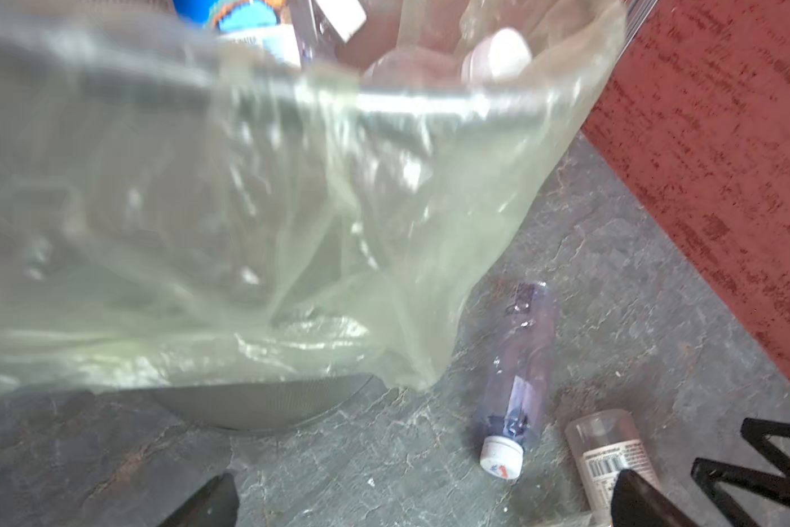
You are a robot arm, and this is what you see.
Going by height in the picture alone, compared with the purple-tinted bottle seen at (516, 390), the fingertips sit lower.
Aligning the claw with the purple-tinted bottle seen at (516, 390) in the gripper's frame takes 8.0 centimeters to the right and 13.2 centimeters down.
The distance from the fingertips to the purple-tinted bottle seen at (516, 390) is 23.7 centimeters.
